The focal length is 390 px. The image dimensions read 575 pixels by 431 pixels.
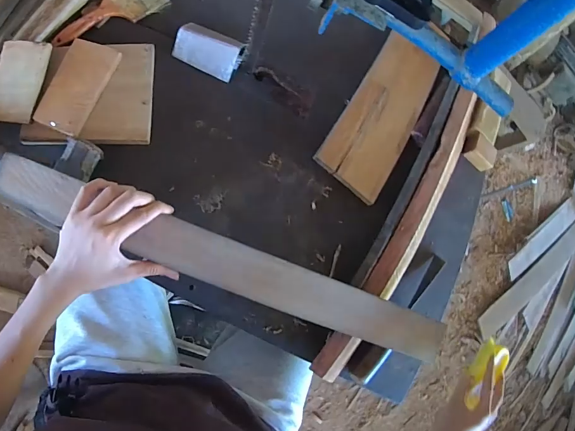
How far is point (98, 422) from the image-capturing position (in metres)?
0.31

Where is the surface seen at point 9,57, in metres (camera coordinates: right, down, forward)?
(-0.345, -0.214, 0.378)

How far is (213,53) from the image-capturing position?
0.49 meters

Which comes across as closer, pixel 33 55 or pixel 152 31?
pixel 33 55

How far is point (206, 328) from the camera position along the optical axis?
77.7cm

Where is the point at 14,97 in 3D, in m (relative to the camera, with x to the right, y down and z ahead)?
(-0.340, -0.158, 0.391)

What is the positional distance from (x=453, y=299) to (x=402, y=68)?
115.8 centimetres

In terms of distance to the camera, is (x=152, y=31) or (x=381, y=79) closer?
(x=152, y=31)

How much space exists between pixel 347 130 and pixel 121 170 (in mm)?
323

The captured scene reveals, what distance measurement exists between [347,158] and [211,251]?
24.6cm

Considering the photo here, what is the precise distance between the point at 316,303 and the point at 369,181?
0.20 meters

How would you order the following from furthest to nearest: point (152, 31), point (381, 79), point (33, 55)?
point (381, 79) > point (152, 31) > point (33, 55)

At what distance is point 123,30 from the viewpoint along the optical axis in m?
0.49

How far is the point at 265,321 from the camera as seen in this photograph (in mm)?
496

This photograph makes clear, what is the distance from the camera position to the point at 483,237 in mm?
1579

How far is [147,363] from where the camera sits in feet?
1.49

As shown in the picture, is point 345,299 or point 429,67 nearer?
point 345,299

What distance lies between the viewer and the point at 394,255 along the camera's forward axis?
0.51 metres

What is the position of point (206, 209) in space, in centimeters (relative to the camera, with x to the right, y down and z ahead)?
(-10.5, -0.8, 49.2)

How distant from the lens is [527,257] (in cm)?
162.3

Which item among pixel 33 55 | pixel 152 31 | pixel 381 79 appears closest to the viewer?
pixel 33 55

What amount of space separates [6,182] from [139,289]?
230 mm

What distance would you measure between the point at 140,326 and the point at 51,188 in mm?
223
